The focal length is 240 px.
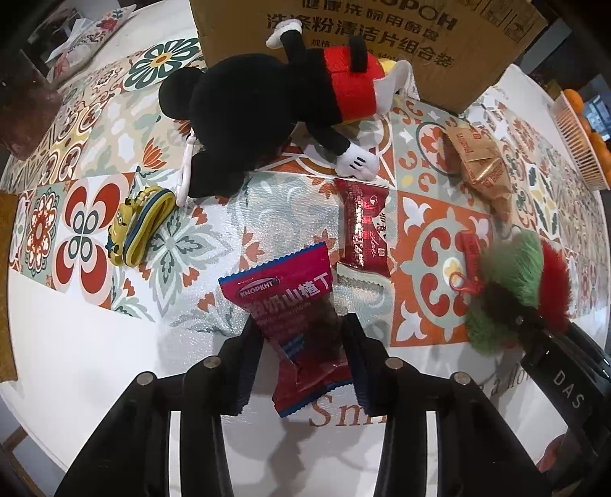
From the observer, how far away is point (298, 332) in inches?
4.39

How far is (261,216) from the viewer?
133 millimetres

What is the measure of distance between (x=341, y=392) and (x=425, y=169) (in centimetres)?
16.1

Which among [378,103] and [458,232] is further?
[458,232]

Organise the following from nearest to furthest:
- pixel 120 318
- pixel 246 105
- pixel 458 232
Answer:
pixel 246 105 → pixel 120 318 → pixel 458 232

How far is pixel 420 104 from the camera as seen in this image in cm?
15.5

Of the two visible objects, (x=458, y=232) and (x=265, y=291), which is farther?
(x=458, y=232)

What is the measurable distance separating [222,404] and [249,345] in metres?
0.034

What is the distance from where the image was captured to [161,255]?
0.414 ft

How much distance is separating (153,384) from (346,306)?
0.345 ft

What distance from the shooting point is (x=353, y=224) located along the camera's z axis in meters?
0.120

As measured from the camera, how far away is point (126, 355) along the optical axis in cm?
11.6

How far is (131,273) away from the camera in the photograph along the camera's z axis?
123mm

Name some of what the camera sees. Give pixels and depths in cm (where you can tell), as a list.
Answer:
- cloth (522, 291)
- cardboard box (382, 34)
- magenta snack packet (290, 306): 10.9 cm

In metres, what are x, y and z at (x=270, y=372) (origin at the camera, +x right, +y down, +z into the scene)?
(-0.019, 0.064, 0.123)

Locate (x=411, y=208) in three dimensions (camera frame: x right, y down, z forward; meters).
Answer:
(0.072, -0.034, 0.141)

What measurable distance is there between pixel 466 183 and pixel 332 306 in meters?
0.147

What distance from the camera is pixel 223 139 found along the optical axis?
10.1 centimetres
